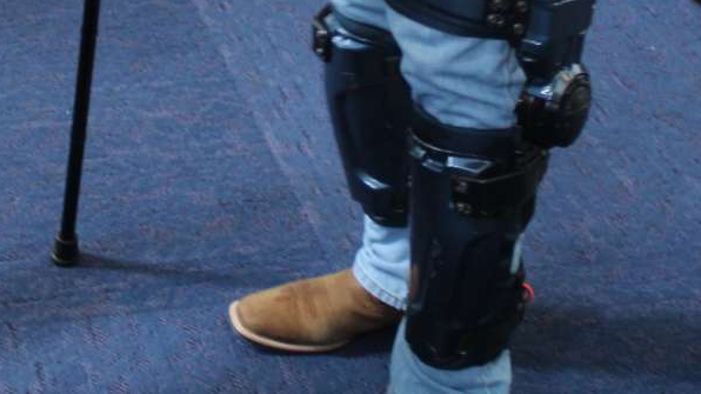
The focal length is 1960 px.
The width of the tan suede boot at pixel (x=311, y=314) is 0.10 metres.
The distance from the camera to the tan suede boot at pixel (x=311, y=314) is 2.66 metres.
